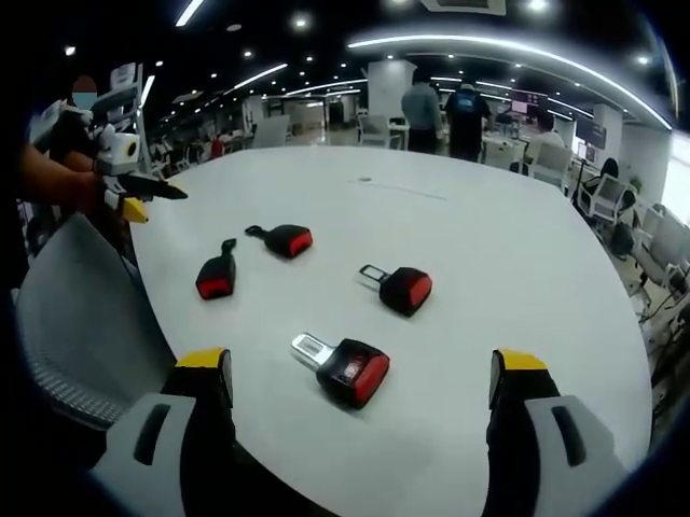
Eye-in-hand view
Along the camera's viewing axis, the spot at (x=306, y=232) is 35.4 centimetres out.
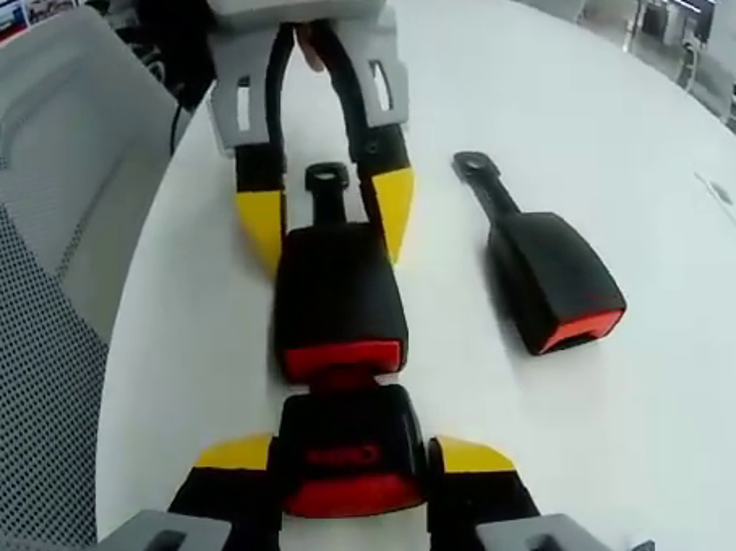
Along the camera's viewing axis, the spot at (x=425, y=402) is 13.3 centimetres out.
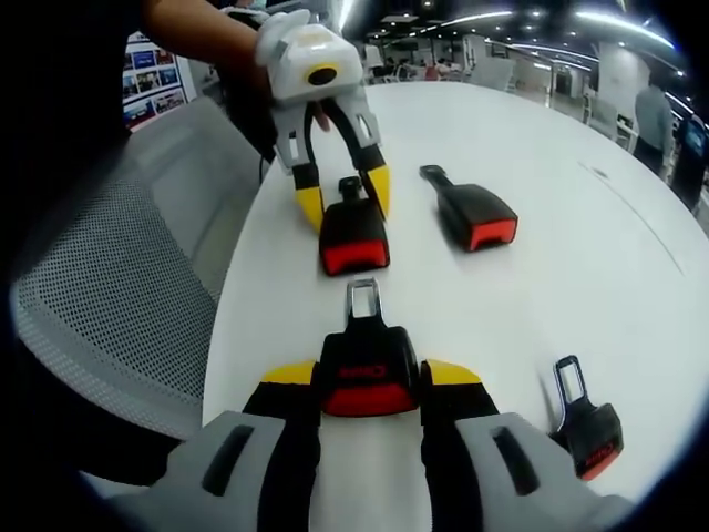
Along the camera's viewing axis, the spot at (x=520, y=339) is 12.4 centimetres out.
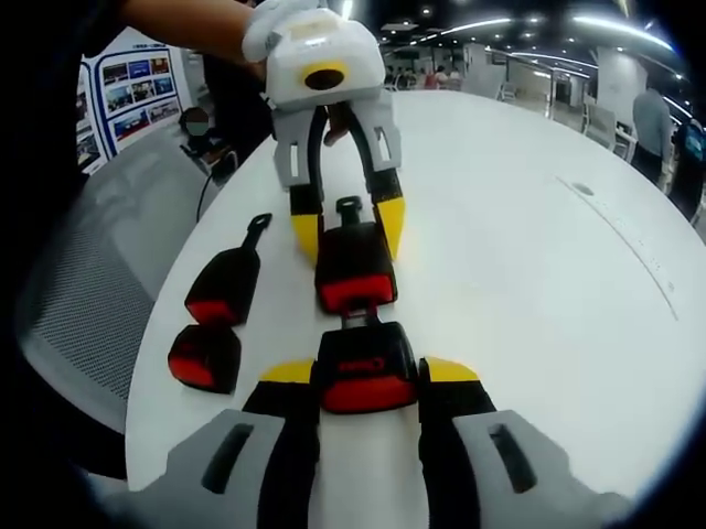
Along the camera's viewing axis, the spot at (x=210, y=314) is 14.5 centimetres out.
